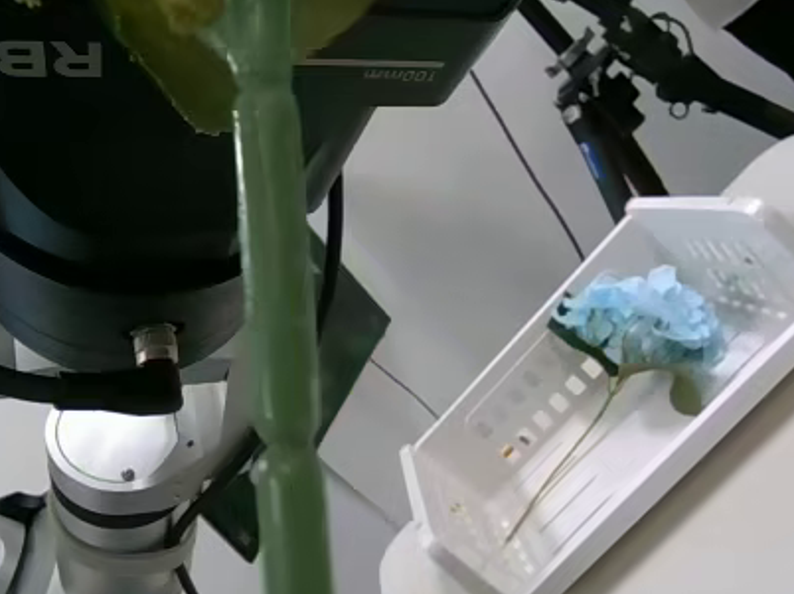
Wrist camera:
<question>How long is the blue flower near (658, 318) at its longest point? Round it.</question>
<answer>It measures roughly 5 inches.</answer>
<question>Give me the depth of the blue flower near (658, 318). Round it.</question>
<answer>The depth is 27 inches.</answer>
